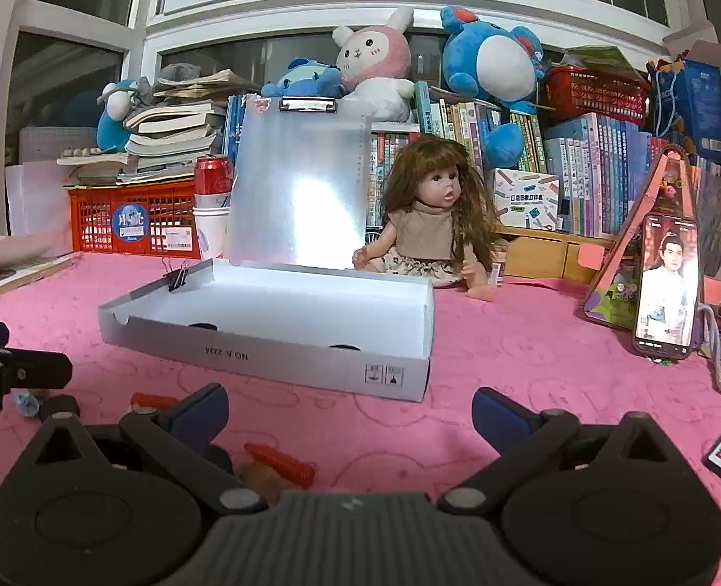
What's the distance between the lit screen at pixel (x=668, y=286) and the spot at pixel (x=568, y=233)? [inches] Just about 11.0in.
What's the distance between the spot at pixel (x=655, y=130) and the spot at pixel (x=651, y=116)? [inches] Just about 1.1in.
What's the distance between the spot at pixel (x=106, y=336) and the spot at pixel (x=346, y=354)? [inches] Just about 9.3in.
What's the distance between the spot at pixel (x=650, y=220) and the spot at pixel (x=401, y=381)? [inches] Just about 14.5in.
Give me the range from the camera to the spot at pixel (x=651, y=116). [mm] 557mm, roughly.
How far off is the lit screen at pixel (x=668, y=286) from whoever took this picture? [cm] Somewhere near 34.1cm.
